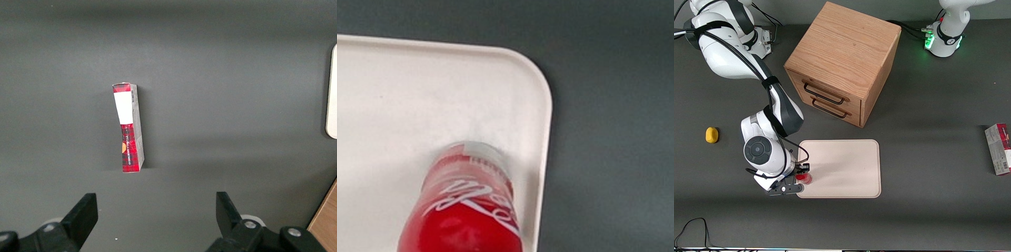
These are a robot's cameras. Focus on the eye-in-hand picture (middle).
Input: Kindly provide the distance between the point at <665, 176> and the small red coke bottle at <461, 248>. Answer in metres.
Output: 0.19 m
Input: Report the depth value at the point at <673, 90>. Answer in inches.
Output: 12 in
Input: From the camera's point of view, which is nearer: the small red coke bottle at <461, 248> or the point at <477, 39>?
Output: the small red coke bottle at <461, 248>
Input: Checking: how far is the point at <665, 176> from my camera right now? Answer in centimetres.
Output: 30 cm
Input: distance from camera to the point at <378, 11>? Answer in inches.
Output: 11 in
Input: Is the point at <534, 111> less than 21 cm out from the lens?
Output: no
